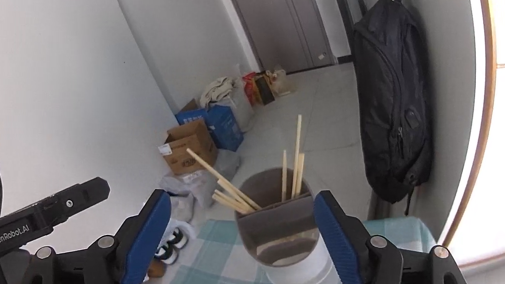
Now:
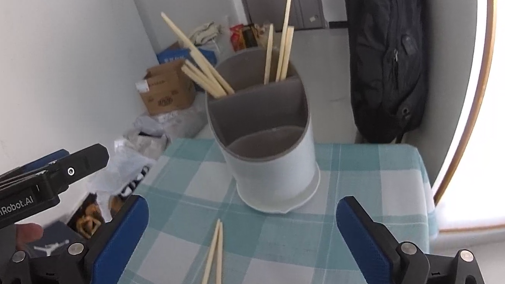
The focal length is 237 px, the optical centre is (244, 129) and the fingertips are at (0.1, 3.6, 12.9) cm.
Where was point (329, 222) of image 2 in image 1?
out of view
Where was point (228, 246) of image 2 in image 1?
out of view
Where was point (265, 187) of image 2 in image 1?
[288, 274]
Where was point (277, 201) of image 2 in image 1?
[298, 283]
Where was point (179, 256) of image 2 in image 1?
out of view
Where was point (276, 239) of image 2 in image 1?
out of view
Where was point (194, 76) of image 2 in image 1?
[222, 202]
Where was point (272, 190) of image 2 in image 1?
[293, 276]
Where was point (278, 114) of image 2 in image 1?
[296, 222]
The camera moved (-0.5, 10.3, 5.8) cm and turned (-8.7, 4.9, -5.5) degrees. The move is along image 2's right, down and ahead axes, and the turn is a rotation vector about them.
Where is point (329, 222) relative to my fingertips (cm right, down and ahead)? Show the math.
Match in image 1: out of view, so can't triangulate
Depth by eye ≈ 25.6 cm
Right of the camera ≈ 10.3 cm
Down from the camera ≈ 11.2 cm
Offset = (right, down, depth) − fingertips = (10.3, 11.2, 25.6) − (0.1, 3.6, 12.9) = (10.2, 7.6, 12.7) cm
Between the fingers? no
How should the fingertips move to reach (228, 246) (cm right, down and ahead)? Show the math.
Match in image 1: out of view, so can't triangulate
Depth by eye ≈ 26.5 cm
Right of the camera ≈ -1.9 cm
Down from the camera ≈ 14.4 cm
Offset = (right, down, depth) − fingertips = (-1.9, 14.4, 26.5) − (0.1, 3.6, 12.9) = (-2.0, 10.8, 13.6) cm
Between the fingers? no
